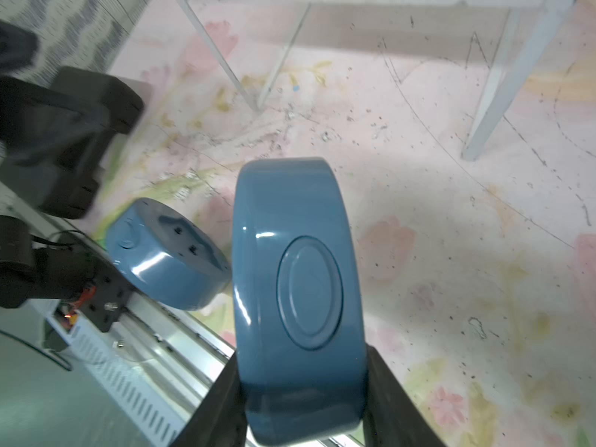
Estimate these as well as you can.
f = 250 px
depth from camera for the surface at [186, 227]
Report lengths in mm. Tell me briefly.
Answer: 307 mm from the camera.
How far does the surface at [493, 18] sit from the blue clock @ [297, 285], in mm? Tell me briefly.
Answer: It's about 407 mm.
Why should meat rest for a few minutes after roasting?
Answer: Resting lets the juices settle back through the meat so that less runs out when it is cut.
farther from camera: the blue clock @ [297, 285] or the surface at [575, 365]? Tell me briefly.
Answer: The surface at [575, 365], by depth.
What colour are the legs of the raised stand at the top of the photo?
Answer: White
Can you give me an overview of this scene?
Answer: A rounded object is held between dark gripper fingers above a flower-patterned surface, and a similar one sits to its left. A raised stand with thin legs is at the top, and dark equipment with wires and a metal rail is along the left side.
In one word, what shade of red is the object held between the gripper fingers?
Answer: Blue
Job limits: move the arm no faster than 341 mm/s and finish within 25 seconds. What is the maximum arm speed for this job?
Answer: 341 mm/s
